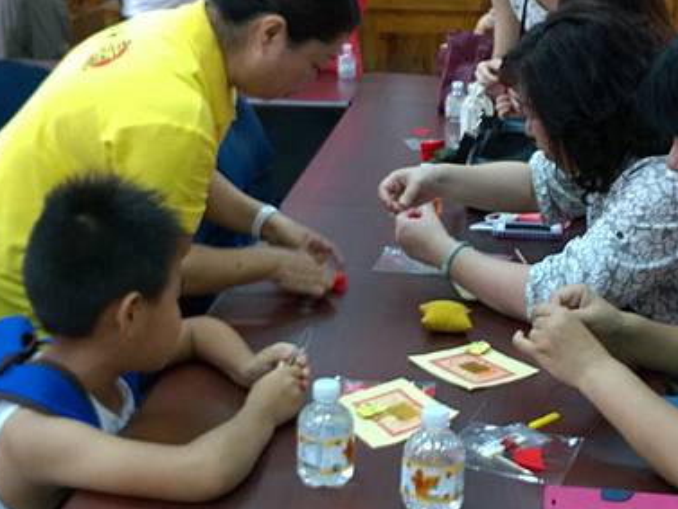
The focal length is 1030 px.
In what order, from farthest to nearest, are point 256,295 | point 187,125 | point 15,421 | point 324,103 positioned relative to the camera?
1. point 324,103
2. point 256,295
3. point 187,125
4. point 15,421

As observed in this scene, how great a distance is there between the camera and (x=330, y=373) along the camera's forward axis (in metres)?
1.56

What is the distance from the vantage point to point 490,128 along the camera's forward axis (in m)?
2.57

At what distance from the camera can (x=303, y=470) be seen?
128cm

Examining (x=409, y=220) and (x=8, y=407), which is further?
(x=409, y=220)

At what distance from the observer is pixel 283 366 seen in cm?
145

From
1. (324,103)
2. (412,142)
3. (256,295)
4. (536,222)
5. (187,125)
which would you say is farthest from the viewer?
(324,103)

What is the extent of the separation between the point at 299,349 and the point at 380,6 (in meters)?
3.36

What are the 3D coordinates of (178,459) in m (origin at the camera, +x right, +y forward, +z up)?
(-0.19, 1.23, -0.24)

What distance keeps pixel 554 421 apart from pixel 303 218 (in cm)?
103

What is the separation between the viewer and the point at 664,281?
5.39 ft

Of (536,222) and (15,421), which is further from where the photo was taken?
(536,222)

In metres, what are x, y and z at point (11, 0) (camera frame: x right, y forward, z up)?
(-1.47, 4.72, 1.14)

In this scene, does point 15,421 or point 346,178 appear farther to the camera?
point 346,178

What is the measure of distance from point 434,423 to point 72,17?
18.1ft

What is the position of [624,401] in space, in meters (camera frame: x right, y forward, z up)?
(0.36, 1.28, -0.19)

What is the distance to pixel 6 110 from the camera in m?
3.64

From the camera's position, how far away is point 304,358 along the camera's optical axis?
5.00ft

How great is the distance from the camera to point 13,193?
5.45ft

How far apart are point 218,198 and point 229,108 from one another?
0.36 m

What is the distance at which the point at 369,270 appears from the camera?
2006 millimetres

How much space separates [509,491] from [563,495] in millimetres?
69

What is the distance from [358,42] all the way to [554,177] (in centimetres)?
253
